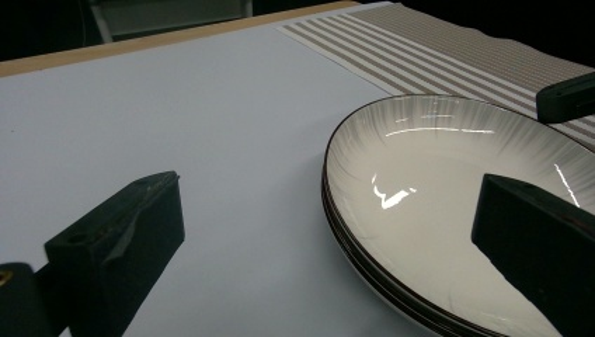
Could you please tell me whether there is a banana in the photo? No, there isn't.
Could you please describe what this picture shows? A stack of pale, dark-rimmed plates sits on a white tabletop near a striped mat, with dark gripper fingers visible at the sides.
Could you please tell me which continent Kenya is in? Africa.
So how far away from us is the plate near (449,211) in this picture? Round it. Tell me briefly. About 22 cm.
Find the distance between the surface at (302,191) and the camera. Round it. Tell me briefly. Roughly 23 cm from the viewpoint.
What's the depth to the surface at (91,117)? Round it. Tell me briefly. I'd estimate 28 cm.
